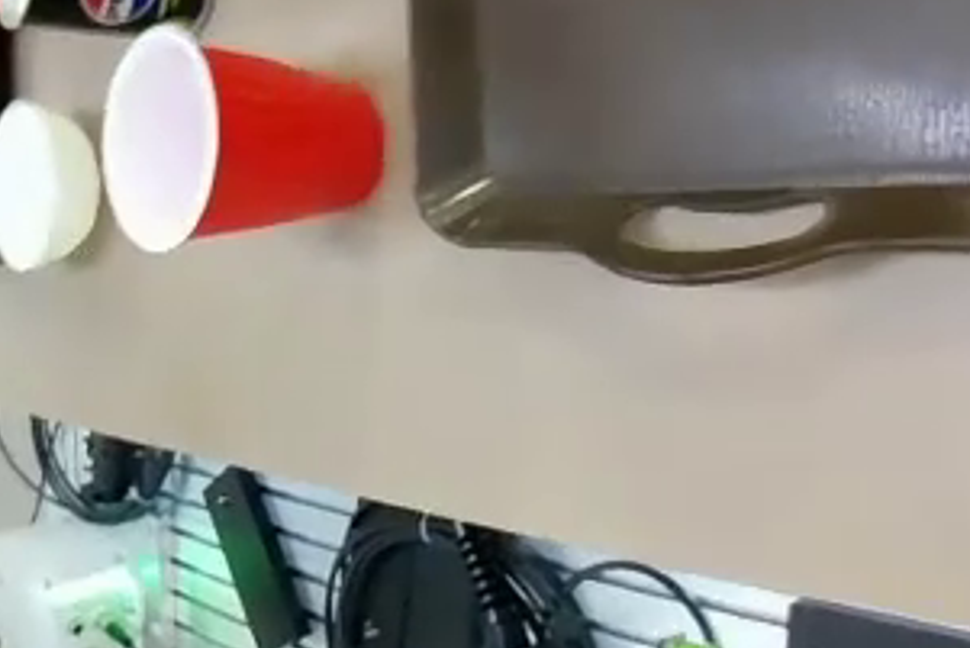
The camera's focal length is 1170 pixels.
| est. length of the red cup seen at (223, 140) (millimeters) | 127 |
